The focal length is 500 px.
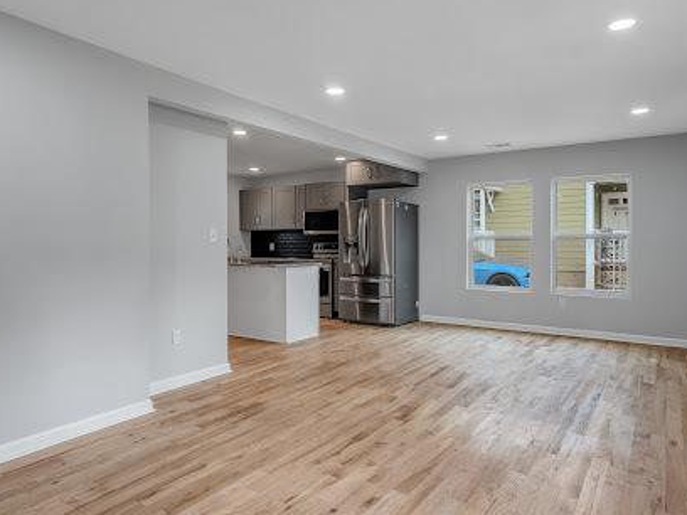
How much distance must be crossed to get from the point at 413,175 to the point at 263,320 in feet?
10.5

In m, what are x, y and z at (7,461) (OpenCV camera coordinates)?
(-1.84, 1.12, 2.63)

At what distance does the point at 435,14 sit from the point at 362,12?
40 centimetres

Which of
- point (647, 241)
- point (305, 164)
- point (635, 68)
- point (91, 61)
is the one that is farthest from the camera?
point (305, 164)

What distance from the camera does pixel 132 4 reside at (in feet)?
8.58

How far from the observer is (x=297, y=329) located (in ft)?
20.0

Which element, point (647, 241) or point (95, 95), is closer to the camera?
point (95, 95)

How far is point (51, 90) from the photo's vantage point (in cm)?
288

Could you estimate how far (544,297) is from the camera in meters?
6.71

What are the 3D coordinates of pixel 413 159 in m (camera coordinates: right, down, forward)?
(0.99, -1.41, 7.27)

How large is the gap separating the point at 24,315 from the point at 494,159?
6019mm

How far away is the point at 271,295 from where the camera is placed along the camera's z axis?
238 inches

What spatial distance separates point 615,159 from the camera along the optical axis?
626cm

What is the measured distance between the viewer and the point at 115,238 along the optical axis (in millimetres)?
3228

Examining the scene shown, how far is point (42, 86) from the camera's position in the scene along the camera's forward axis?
2843mm

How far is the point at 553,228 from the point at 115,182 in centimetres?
545

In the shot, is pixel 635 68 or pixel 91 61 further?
pixel 635 68

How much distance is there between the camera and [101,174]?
10.3ft

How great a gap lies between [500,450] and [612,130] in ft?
14.2

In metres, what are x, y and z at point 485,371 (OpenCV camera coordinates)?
(1.30, 1.05, 4.68)

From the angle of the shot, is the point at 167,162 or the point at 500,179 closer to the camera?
the point at 167,162

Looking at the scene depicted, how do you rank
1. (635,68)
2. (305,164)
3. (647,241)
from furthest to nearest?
1. (305,164)
2. (647,241)
3. (635,68)

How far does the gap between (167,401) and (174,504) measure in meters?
1.57
